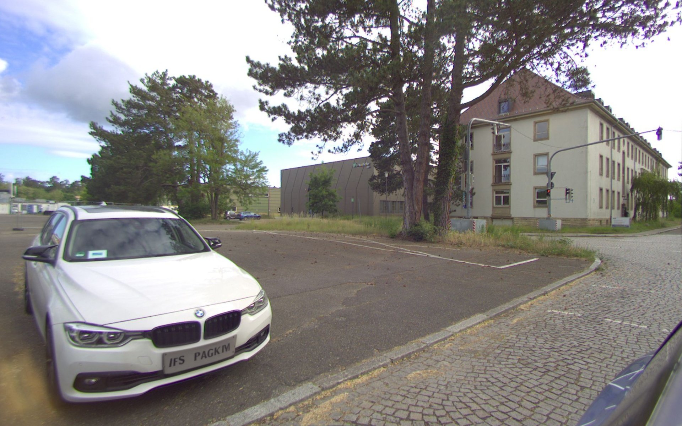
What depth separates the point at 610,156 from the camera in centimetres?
3984

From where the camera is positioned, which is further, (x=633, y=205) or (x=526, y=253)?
(x=633, y=205)

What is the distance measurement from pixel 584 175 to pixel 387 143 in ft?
67.2

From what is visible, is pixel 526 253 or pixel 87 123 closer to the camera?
pixel 526 253

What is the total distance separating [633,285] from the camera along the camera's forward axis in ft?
24.0

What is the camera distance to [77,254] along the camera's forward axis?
3.48 m

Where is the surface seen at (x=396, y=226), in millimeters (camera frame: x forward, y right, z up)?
(18655, 3194, -880)

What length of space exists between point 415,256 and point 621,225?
32.1 m

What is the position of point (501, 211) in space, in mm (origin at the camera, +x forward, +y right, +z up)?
(40754, 19044, -232)

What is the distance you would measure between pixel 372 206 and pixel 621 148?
3254cm

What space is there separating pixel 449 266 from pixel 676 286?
4470 millimetres

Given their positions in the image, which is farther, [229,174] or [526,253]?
[229,174]

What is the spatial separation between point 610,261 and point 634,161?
50.7 metres

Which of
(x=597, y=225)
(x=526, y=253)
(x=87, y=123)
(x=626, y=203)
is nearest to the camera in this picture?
(x=526, y=253)

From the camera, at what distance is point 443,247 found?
13127mm

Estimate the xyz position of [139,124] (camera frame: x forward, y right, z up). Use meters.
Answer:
(42.52, -23.78, 9.81)

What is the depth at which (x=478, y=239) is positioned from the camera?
1433 cm

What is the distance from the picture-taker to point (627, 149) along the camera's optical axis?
46.1 meters

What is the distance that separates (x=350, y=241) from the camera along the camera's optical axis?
14.2 meters

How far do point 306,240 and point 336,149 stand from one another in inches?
341

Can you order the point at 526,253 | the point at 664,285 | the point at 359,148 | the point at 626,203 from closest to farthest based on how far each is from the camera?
the point at 664,285 → the point at 526,253 → the point at 359,148 → the point at 626,203

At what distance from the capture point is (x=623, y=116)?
159 ft

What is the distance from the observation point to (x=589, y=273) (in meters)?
8.92
